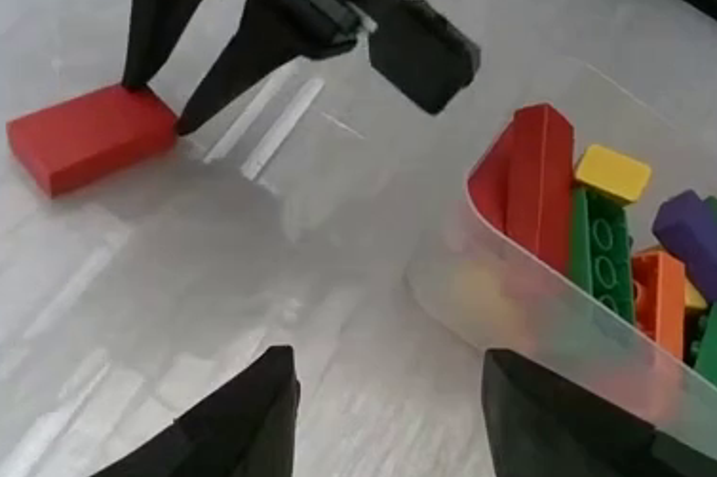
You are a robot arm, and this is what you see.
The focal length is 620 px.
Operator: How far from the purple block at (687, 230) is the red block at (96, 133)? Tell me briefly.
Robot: About 0.242 meters.
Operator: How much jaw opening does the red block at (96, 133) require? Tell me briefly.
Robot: Looks like 0.034 meters.
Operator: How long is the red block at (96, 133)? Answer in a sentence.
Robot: It measures roughly 0.061 meters.
